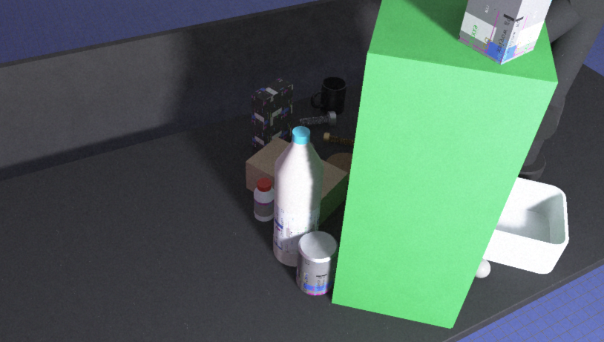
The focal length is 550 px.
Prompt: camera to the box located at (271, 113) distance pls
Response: About 4.1ft.

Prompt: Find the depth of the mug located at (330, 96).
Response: About 4.7ft.

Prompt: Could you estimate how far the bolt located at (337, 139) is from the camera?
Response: About 4.5ft.

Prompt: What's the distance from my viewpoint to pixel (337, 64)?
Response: About 5.5ft.

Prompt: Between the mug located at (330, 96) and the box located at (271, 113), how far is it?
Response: About 0.8ft.

